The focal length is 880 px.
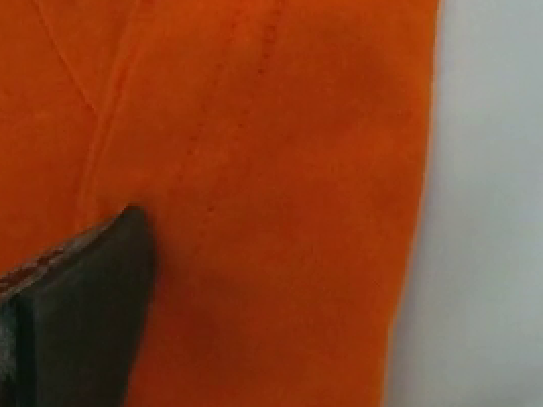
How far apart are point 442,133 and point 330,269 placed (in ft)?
0.11

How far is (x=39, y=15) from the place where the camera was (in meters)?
0.15

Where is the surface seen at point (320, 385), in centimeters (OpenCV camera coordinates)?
(0.9, 3.2, 16.2)

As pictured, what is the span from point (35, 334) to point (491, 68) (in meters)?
0.10

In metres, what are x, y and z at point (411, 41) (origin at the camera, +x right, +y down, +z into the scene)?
(0.027, -0.031, 0.163)

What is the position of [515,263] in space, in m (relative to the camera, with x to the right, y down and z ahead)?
(0.047, 0.012, 0.168)

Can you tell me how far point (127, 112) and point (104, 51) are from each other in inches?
0.44

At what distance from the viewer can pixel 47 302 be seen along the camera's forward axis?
0.12 m

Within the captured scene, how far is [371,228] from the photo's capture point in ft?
0.53

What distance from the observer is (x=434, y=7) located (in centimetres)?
16.4

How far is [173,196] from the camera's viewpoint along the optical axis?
0.16 m

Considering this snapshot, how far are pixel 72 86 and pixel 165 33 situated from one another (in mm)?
18

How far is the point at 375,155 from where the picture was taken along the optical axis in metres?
0.16

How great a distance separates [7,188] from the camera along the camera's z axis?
0.15 meters

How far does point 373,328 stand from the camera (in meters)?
0.16

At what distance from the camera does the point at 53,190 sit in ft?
0.51

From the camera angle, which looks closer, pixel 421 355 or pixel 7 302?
pixel 7 302

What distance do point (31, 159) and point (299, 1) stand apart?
0.05m

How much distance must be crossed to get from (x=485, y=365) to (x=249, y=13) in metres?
0.08
